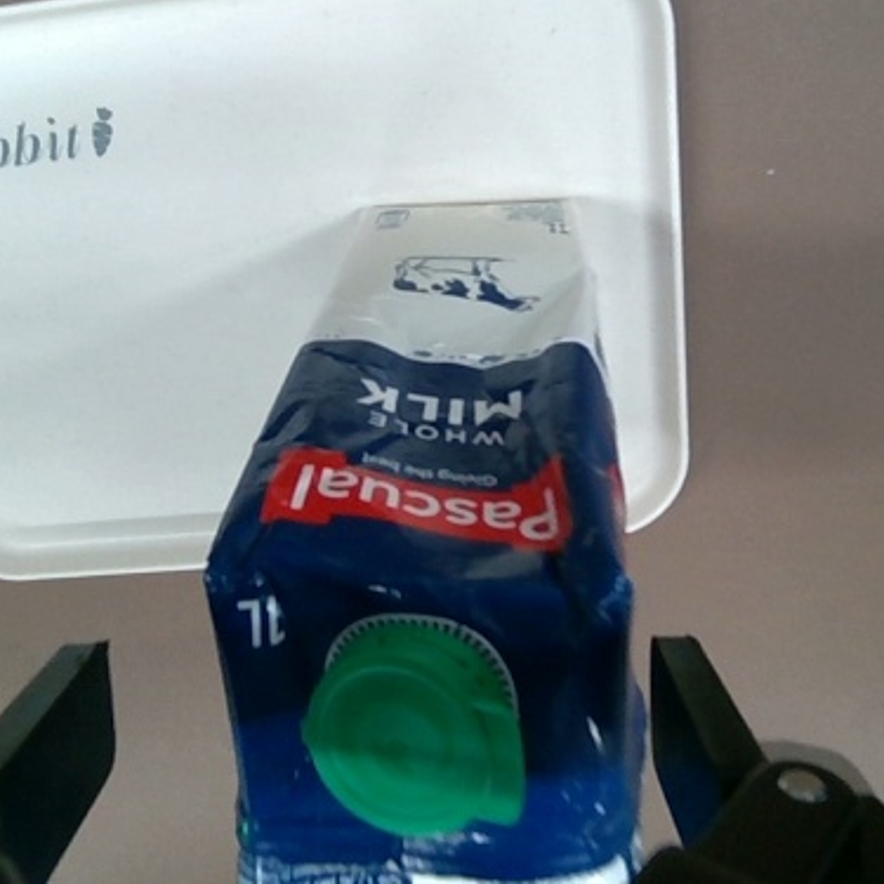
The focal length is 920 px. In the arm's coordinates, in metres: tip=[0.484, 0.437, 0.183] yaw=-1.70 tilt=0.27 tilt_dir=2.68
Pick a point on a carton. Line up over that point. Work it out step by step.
Carton: pixel (425, 533)
Going straight down, the gripper lands at: (381, 654)
Offset right in the image ≈ 0.008 m
Offset up in the image ≈ 0.025 m
Image right, in the arm's axes = (cos(yaw), sin(yaw)) = (cos(-1.70), sin(-1.70)) = (-0.129, -0.992)
Image up, in the arm's axes = (-sin(yaw), cos(yaw)) = (0.992, -0.129)
Move = offset right · image right + offset up · image up = 0.008 · (-0.129, -0.992) + 0.025 · (0.992, -0.129) = (0.024, -0.011) m
Target = tip + move = (0.484, 0.437) + (0.024, -0.011) = (0.508, 0.426) m
Length of the move = √(0.024² + (-0.011)²) = 0.026 m
Lined up before moving (within 0.02 m)? 0.026 ≥ 0.02, so no
